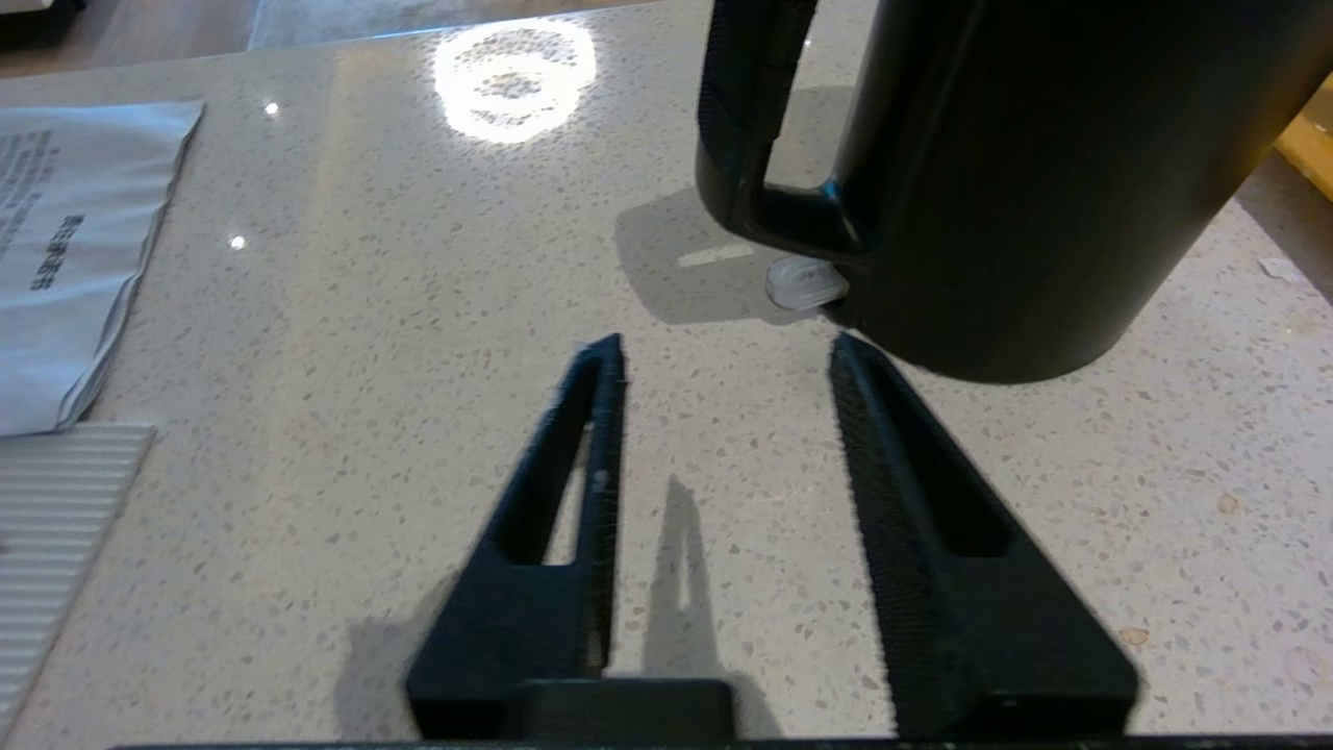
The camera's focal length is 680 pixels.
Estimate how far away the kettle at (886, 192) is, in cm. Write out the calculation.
True span ≈ 15.9 cm
Edges: (698, 192), (1234, 192)
Apparent span = 1234 - 698 = 536 px
Depth = focal length * true span / apparent span = 680 * 15.9 / 536 = 20.2 cm
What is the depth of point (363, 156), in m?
0.337
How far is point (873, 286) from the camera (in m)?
0.253
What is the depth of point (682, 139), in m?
0.337
